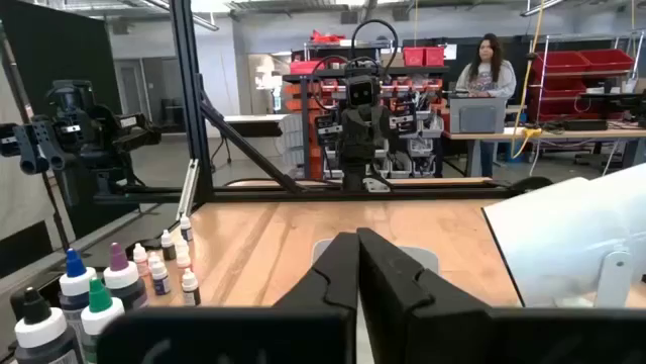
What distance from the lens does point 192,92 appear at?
27.97 inches

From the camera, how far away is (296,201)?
2.544 feet

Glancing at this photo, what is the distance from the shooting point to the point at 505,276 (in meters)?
0.449

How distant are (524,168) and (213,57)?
385.7 cm

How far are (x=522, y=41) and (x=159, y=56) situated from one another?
4.348 meters

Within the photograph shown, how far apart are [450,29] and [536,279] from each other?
450.1 cm

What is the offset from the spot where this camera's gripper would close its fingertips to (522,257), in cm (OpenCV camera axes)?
(16.8, 4.8, 18.4)

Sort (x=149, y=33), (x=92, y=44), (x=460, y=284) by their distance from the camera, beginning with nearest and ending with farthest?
(x=460, y=284) < (x=92, y=44) < (x=149, y=33)

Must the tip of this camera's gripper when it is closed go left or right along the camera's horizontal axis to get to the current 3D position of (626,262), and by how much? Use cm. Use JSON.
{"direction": "right", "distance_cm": 23.2}

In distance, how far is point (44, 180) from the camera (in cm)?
214.7

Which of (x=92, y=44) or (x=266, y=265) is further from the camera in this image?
(x=92, y=44)

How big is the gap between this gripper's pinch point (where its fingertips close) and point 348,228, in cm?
51.6

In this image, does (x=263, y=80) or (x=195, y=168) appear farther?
(x=263, y=80)

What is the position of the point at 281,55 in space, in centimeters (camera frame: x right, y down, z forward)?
(-55.5, -163.7, 418.5)

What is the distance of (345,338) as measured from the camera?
0.118 ft

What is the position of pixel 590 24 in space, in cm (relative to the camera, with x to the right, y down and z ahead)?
(331.1, -196.3, 403.0)

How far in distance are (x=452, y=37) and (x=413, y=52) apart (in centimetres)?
242.4

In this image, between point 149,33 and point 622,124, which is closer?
point 622,124

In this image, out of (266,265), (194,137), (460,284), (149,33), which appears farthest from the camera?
(149,33)

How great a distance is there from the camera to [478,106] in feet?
6.989

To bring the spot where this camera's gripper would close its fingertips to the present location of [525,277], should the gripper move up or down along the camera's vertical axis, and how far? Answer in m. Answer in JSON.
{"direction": "down", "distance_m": 0.066}

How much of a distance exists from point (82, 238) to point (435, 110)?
2.741 m

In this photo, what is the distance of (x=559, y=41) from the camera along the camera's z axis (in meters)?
4.014

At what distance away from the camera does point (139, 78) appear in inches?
156.29

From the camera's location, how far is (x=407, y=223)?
62.7 cm

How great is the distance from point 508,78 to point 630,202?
2.966 meters

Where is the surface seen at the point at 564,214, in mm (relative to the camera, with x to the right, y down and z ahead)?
(213, 28, 287)
